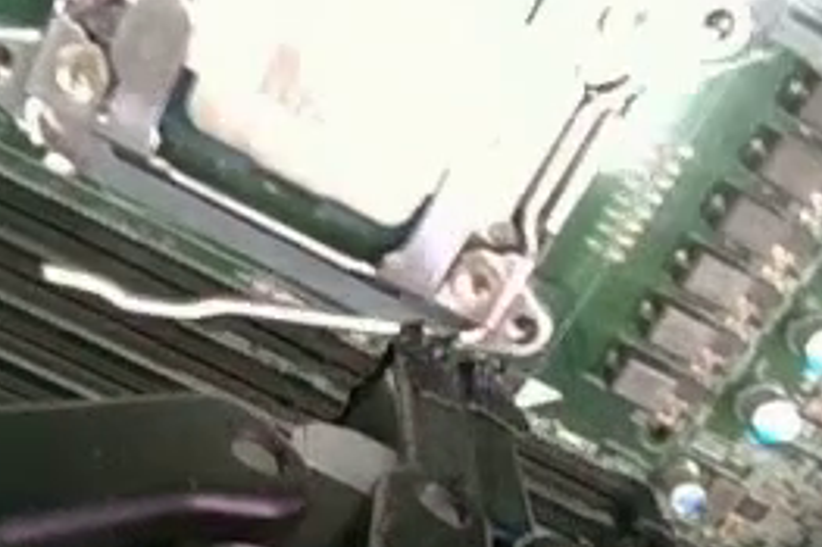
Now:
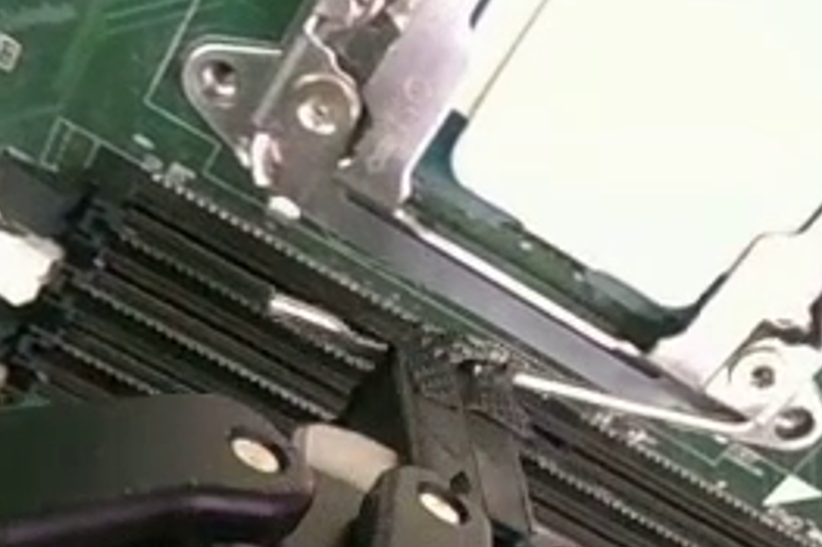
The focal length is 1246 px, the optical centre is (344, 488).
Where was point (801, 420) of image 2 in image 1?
[529, 327]
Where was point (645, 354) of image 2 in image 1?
[379, 272]
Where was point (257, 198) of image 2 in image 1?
[37, 158]
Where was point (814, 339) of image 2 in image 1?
[519, 248]
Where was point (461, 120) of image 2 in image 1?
[192, 76]
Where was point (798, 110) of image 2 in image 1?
[463, 49]
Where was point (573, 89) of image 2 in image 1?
[277, 42]
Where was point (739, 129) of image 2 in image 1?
[418, 68]
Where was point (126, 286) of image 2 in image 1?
out of view
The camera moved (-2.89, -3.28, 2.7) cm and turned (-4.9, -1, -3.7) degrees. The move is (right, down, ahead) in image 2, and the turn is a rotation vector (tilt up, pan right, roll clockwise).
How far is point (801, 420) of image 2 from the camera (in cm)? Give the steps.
In image 1: (529, 327)
Lens distortion: small
Without the rotation = (529, 327) rotated by (4.9, 1, 3.7) degrees = (568, 230)
Parallax in x = 568 - 801 = -233 px
Pixels from centre = 568 - 344 = 224 px
Depth = (focal length * move right - pixels from centre * move ahead) / parallax = (1246 * (-2.89) - 224 * 2.7) / (-233) = (-3600.94 - 604.8) / (-233) = -4205.74 / (-233) = 18.1 cm
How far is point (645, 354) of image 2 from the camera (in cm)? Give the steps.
In image 1: (379, 272)
Lens distortion: small
Without the rotation = (379, 272) rotated by (4.9, 1, 3.7) degrees = (419, 164)
Parallax in x = 419 - 645 = -226 px
Pixels from centre = 419 - 344 = 75 px
Depth = (focal length * move right - pixels from centre * move ahead) / parallax = (1246 * (-2.89) - 75 * 2.7) / (-226) = (-3600.94 - 202.5) / (-226) = -3803.44 / (-226) = 16.8 cm
